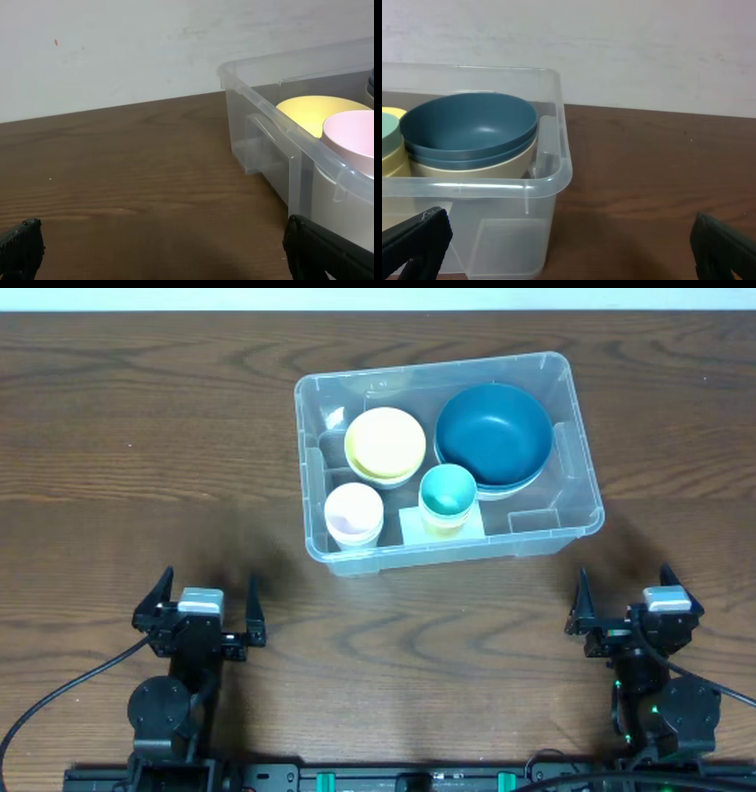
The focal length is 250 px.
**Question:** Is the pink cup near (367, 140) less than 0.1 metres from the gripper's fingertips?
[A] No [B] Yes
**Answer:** A

